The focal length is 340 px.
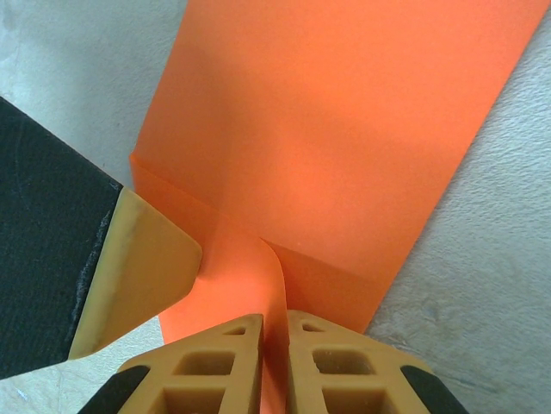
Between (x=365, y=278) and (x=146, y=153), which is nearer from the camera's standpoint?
(x=365, y=278)

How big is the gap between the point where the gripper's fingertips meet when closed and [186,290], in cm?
2.7

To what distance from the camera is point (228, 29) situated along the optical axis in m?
0.10

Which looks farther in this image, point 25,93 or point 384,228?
point 25,93

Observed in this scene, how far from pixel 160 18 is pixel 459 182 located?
0.11m

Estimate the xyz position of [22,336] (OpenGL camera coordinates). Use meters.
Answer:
(-0.045, -0.024, -0.061)

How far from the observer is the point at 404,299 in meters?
0.08

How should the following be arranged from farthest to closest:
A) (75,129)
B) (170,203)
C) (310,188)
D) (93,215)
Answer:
(75,129) > (170,203) > (310,188) > (93,215)

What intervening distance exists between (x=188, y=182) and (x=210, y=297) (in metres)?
0.04

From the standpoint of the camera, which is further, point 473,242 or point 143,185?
point 143,185

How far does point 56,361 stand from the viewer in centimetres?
6.4

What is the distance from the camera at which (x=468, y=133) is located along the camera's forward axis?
75mm

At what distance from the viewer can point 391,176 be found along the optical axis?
82 millimetres

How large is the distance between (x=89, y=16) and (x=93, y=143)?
53mm

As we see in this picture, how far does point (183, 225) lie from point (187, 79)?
0.05 metres

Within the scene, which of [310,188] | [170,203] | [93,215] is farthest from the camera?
[170,203]

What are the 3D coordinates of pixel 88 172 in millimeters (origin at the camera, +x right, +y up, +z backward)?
(-36, 6, -66)

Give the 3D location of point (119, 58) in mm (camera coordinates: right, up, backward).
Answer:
(-59, 56, -129)

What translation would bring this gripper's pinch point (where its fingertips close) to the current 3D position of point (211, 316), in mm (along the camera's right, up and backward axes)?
(-20, 0, -10)

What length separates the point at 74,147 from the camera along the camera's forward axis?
0.14m

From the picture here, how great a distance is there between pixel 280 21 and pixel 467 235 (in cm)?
7.5

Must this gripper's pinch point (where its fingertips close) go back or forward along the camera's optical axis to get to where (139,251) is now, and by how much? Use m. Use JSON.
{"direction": "back", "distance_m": 0.021}

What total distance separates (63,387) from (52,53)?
0.15 m

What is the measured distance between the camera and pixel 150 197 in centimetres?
11.9

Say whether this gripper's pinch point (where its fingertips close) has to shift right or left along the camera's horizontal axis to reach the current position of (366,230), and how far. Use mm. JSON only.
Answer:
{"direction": "right", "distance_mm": 22}

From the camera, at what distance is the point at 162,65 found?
119 millimetres

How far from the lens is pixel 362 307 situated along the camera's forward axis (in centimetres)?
8.5
